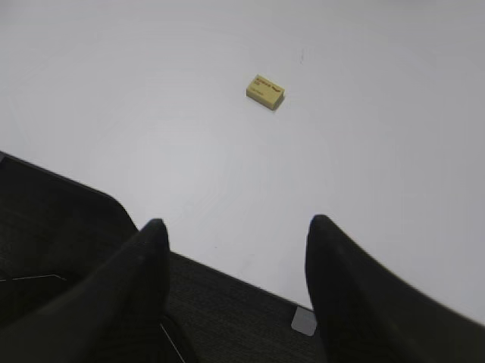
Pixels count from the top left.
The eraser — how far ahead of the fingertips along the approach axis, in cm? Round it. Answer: About 26 cm.
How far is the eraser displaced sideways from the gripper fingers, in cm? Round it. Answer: Something like 3 cm to the right.
